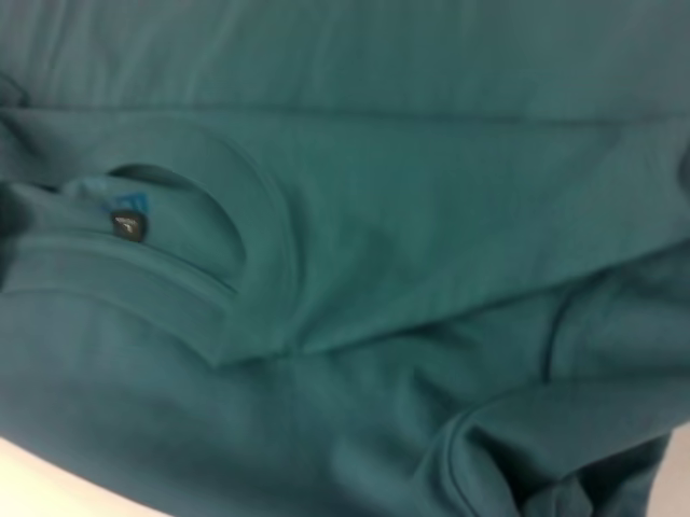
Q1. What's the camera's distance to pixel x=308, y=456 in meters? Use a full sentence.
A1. Pixel x=308, y=456 has a depth from the camera of 0.264 m.

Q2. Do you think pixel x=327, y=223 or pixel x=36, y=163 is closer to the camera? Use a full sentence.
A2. Between pixel x=327, y=223 and pixel x=36, y=163, the one that comes first in depth is pixel x=327, y=223.

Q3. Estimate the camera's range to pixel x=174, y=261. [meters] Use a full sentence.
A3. From the lens, pixel x=174, y=261 is about 0.310 m away.

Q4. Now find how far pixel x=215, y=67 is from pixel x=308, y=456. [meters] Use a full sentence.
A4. Going straight from pixel x=308, y=456 to pixel x=215, y=67 covers 0.189 m.

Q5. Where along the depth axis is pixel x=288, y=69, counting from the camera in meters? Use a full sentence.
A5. The camera's distance to pixel x=288, y=69 comes out to 0.300 m.

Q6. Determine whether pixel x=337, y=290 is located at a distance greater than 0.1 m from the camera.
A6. Yes

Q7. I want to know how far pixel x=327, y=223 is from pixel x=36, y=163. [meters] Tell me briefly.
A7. Straight-line distance, pixel x=327, y=223 to pixel x=36, y=163: 0.187 m.

